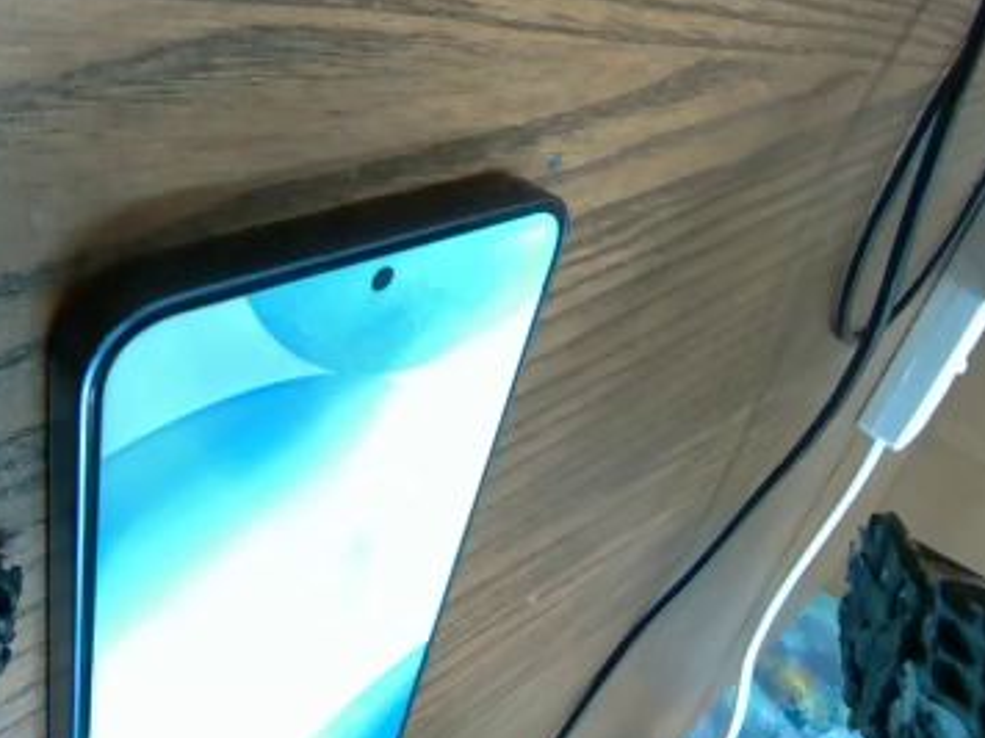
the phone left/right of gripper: Left.
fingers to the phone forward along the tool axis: 1.8 centimetres.
